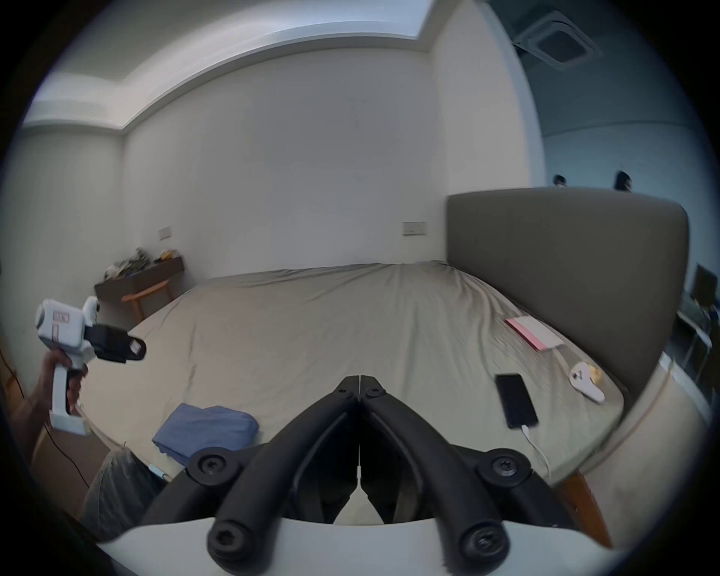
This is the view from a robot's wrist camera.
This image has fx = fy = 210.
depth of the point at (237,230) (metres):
1.44
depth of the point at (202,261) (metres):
1.50
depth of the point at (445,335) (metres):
0.65
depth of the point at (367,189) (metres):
1.39
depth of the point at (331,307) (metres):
0.91
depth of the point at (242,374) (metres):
0.51
